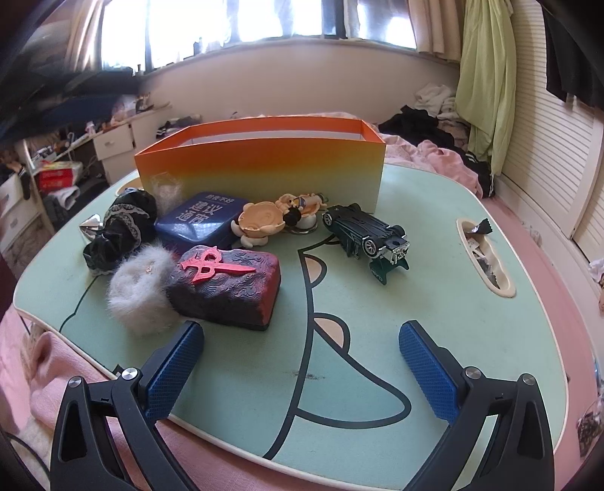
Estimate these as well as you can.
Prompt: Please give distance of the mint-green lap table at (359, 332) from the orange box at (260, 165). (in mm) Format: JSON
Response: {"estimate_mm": 163}

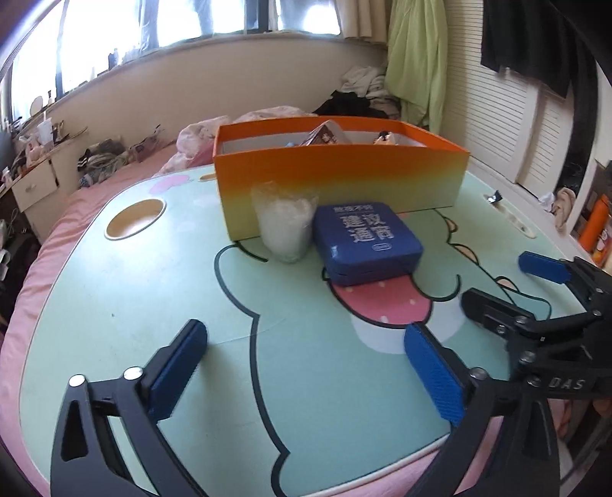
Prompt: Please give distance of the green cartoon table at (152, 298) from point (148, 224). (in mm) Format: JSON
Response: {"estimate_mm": 96}

